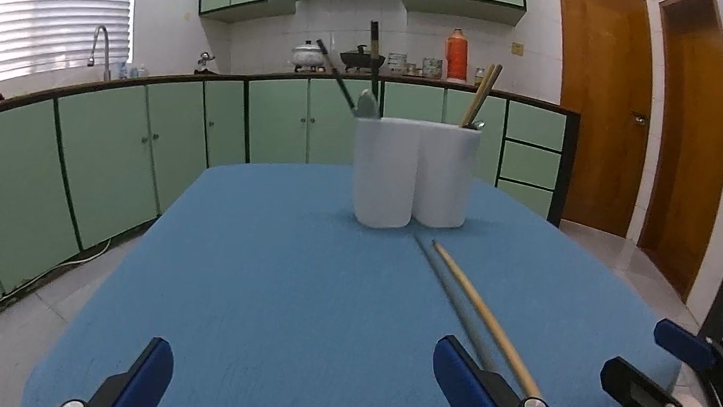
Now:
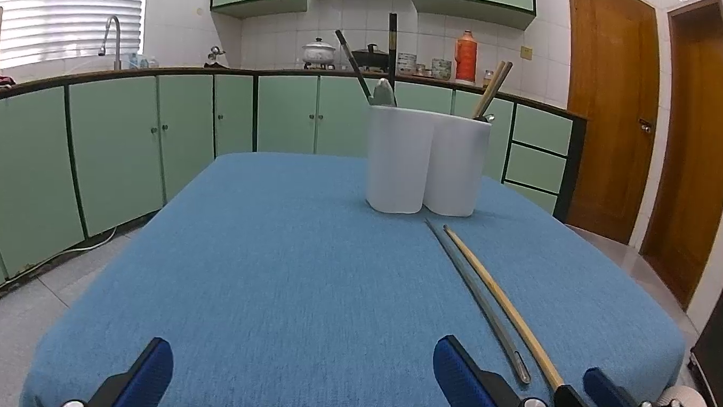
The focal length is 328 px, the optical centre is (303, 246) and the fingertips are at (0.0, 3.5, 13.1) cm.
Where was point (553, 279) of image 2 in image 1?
[545, 293]
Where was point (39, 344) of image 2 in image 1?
[37, 359]
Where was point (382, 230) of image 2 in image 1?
[370, 246]
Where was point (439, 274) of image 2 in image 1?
[427, 294]
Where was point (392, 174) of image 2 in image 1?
[378, 188]
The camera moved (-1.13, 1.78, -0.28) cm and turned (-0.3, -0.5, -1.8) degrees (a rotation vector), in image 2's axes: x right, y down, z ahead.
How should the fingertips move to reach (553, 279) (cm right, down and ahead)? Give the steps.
Match in image 1: (545, 293)
Lens distortion: too large to triangulate
Depth ≈ 24.8 cm
Right of the camera ≈ 24.2 cm
Down from the camera ≈ 3.2 cm
From the fingertips = (right, down, depth) - fingertips = (24.2, 3.2, 24.8) - (0.0, 3.5, 13.1) = (24.2, -0.3, 11.7) cm
Between the fingers? no
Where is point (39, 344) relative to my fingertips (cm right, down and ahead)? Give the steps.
Match in image 1: (37, 359)
Lens distortion: too large to triangulate
Depth ≈ 15.2 cm
Right of the camera ≈ -16.9 cm
Down from the camera ≈ 6.3 cm
From the fingertips = (right, down, depth) - fingertips = (-16.9, 6.3, 15.2) - (0.0, 3.5, 13.1) = (-16.9, 2.8, 2.1) cm
Between the fingers? no
